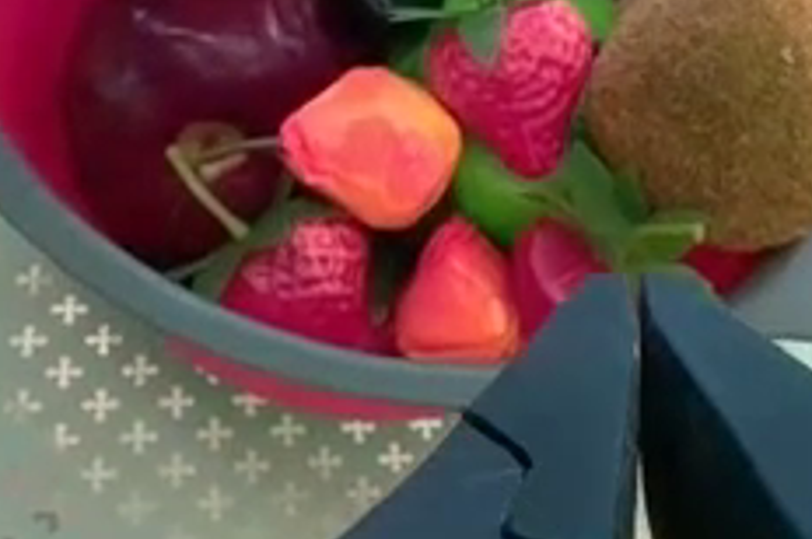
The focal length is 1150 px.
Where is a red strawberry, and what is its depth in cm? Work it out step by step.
Pixel: (551, 257)
Opposite edges: (516, 295), (580, 236)
Apparent size = sqrt((580 - 516)^2 + (295 - 236)^2) = 87 px
Actual size ≈ 1.7 cm
Distance = focal length * actual size / apparent size = 1150 * 1.7 / 87 = 22.5 cm
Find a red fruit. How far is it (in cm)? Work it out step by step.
Pixel: (512, 96)
Opposite edges: (469, 130), (583, 16)
Apparent size = sqrt((583 - 469)^2 + (130 - 16)^2) = 161 px
Actual size ≈ 3.1 cm
Distance = focal length * actual size / apparent size = 1150 * 3.1 / 161 = 22.1 cm
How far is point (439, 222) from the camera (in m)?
0.231
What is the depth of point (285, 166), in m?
0.226
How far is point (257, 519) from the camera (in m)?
0.242
